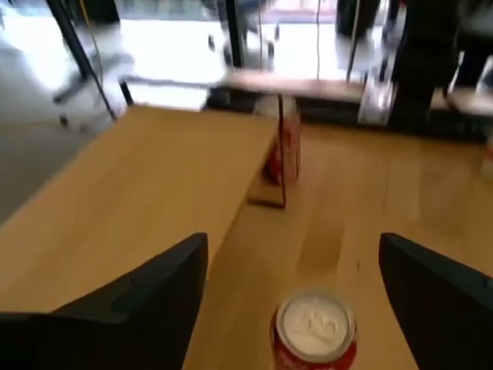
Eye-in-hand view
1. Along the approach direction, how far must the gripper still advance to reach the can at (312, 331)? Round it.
0.08 metres
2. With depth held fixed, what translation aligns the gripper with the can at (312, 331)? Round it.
right: 0.03 metres, down: 0.11 metres
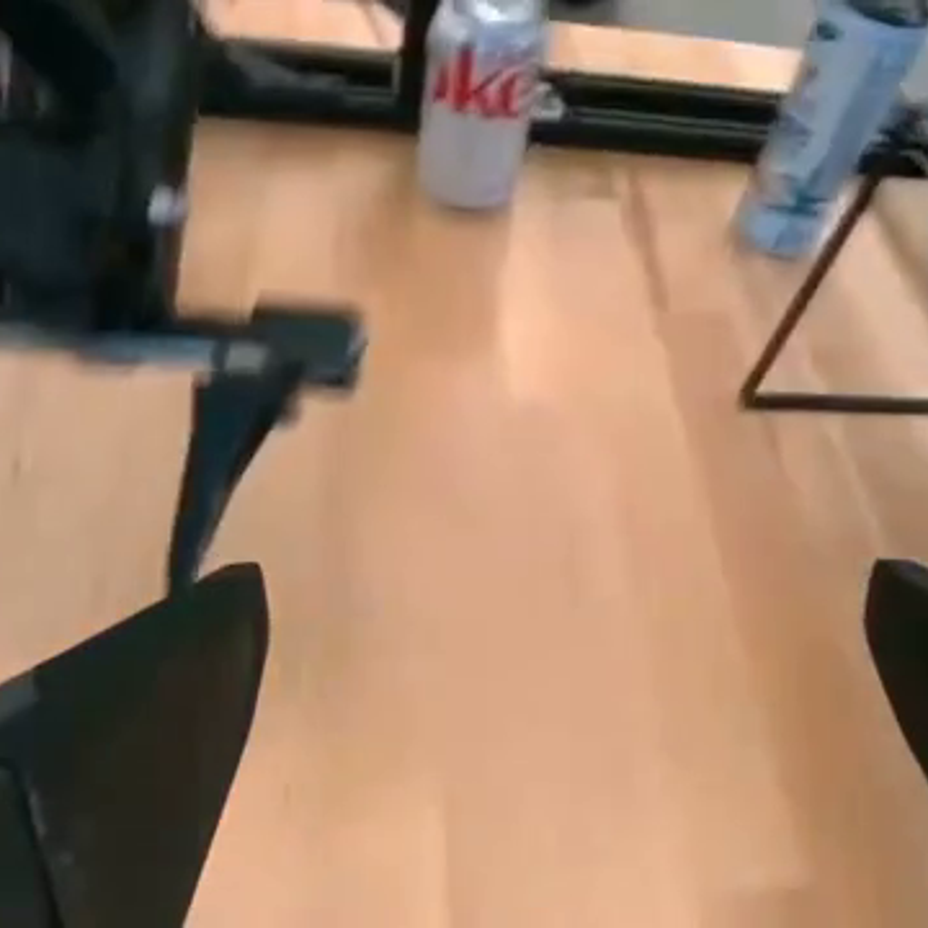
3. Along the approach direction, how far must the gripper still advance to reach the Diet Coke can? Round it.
0.42 metres
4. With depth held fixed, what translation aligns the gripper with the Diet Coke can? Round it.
left: 0.01 metres, up: 0.08 metres
